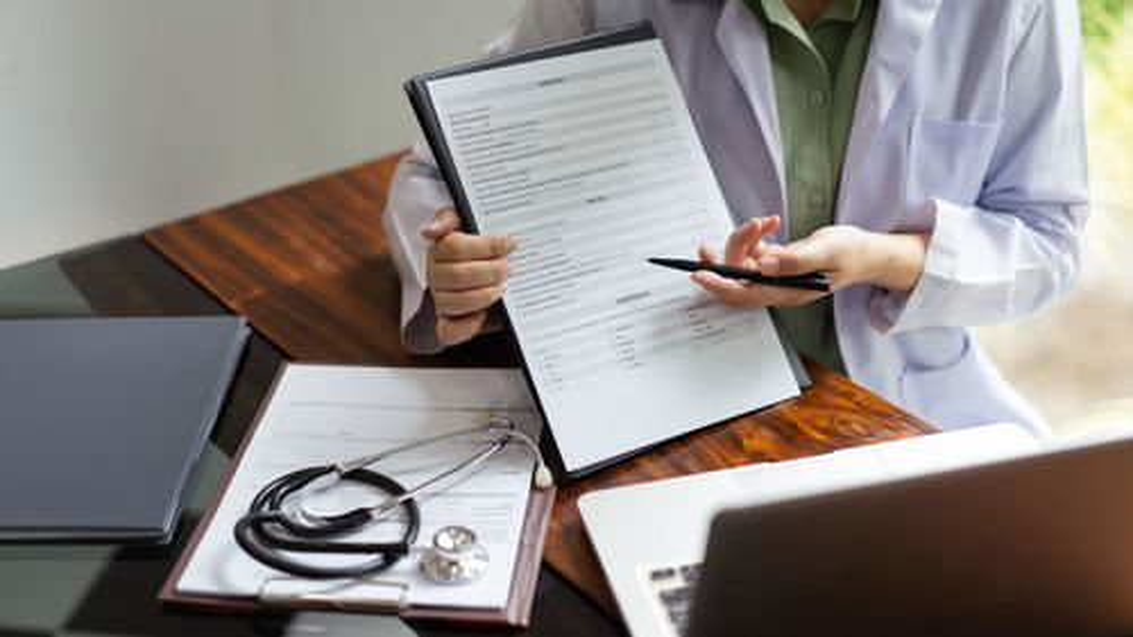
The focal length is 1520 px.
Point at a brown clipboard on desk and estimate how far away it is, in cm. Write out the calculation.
Position in the image: (345, 604)
Opposite edges: (186, 549), (535, 576)
Span in the image = √((535 − 186)² + (576 − 549)²) = 350 px
Real span ≈ 22.4 cm
Distance = focal length × real span / span in the image = 1520 × 22.4 / 350 = 97.3 cm
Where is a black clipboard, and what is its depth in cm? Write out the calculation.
Position in the image: (467, 216)
Opposite edges: (486, 62), (640, 452)
Span in the image = √((640 − 486)² + (452 − 62)²) = 419 px
Real span ≈ 29.4 cm
Distance = focal length × real span / span in the image = 1520 × 29.4 / 419 = 106.7 cm
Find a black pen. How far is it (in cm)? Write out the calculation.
Position in the image: (748, 275)
Opposite edges: (649, 261), (828, 286)
Span in the image = √((828 − 649)² + (286 − 261)²) = 181 px
Real span ≈ 13.3 cm
Distance = focal length × real span / span in the image = 1520 × 13.3 / 181 = 111.7 cm
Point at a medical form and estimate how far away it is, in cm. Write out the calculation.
Position in the image: (597, 241)
Opposite edges: (524, 60), (683, 431)
Span in the image = √((683 − 524)² + (431 − 60)²) = 404 px
Real span ≈ 29.1 cm
Distance = focal length × real span / span in the image = 1520 × 29.1 / 404 = 109.5 cm
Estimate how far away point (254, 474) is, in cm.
103.7
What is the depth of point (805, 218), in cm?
124.7
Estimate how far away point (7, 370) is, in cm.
112.5
